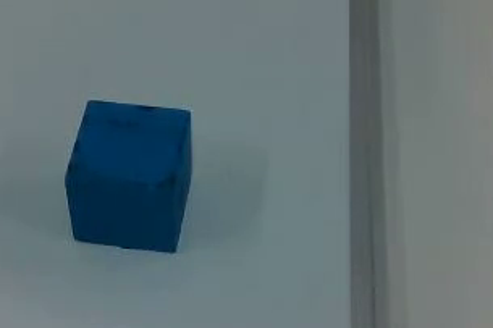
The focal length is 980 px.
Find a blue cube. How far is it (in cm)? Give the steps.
Pixel: (130, 167)
Endpoints: (120, 245), (136, 106)
Span in pixels = √((136 - 120)² + (245 - 106)²) = 140 px
Actual span ≈ 6.6 cm
Distance from the camera = focal length · actual span / span in pixels = 980 · 6.6 / 140 = 46.2 cm
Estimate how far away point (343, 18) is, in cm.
56.5
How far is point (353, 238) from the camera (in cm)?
46.4
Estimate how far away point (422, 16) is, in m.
0.57
